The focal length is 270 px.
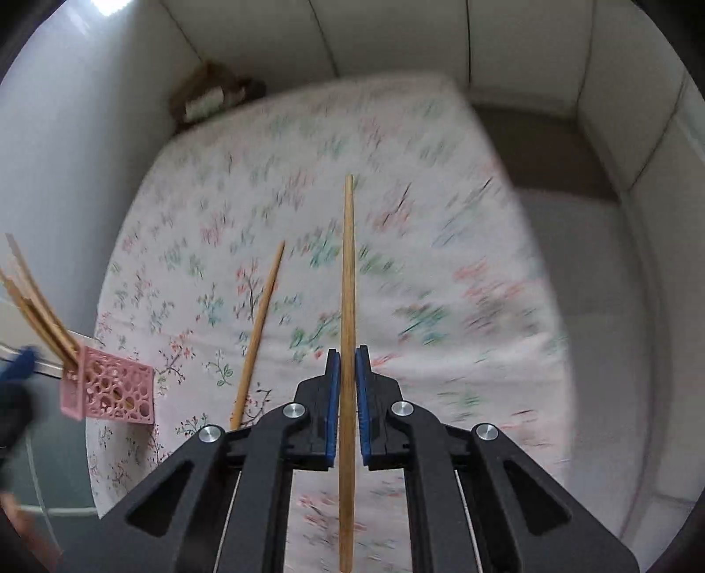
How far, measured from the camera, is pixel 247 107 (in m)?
0.370

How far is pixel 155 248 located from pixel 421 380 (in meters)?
0.360

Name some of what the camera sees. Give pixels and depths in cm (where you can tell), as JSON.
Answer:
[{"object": "floral cloth", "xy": [441, 273], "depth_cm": 20.2}, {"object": "pink perforated holder", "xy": [110, 388]}, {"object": "wooden chopstick", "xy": [347, 282]}]

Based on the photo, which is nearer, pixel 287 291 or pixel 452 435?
pixel 452 435

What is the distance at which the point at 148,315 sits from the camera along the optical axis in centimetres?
26.6

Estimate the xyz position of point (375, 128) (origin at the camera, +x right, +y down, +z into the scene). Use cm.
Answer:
(3.2, -18.9, 27.3)

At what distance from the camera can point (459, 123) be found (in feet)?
0.817

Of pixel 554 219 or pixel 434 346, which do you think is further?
pixel 554 219

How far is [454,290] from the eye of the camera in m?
0.195

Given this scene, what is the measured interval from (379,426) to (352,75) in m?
0.889

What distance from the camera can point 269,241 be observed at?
253 mm

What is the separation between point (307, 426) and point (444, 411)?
0.422 ft

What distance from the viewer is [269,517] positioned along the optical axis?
3.8 centimetres

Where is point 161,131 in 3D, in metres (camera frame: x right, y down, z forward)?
(-0.489, -0.421, 0.491)

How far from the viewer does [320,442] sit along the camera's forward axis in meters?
0.066

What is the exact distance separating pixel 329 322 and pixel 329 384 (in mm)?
120

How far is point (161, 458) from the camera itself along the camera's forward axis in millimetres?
196

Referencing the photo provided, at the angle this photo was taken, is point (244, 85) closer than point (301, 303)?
No
